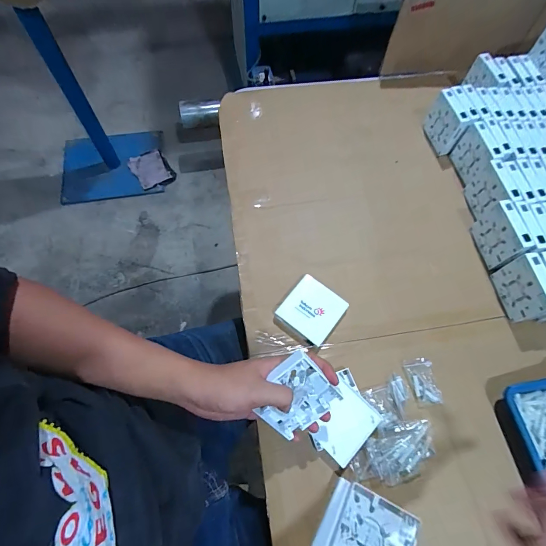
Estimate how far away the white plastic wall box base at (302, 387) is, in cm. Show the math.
Edge pixels: (260, 419), (319, 368)
True size ≈ 9.0 cm
Size in the image = √((319 − 260)² + (419 − 368)²) = 78 px
Focal length ≈ 330 px
Depth = focal length × true size / size in the image = 330 × 9.0 / 78 = 38.1 cm
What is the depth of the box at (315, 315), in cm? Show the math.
Edge pixels: (327, 287), (293, 334)
True size ≈ 9.2 cm
Size in the image = √((327 − 293)² + (334 − 287)²) = 58 px
Depth = focal length × true size / size in the image = 330 × 9.2 / 58 = 52.3 cm
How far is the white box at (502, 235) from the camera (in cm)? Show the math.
Edge pixels: (475, 246), (534, 216)
True size ≈ 10.9 cm
Size in the image = √((534 − 475)² + (246 − 216)²) = 66 px
Depth = focal length × true size / size in the image = 330 × 10.9 / 66 = 54.5 cm
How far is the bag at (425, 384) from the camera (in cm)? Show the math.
Edge pixels: (415, 358), (430, 405)
True size ≈ 7.2 cm
Size in the image = √((430 − 415)² + (405 − 358)²) = 49 px
Depth = focal length × true size / size in the image = 330 × 7.2 / 49 = 48.5 cm
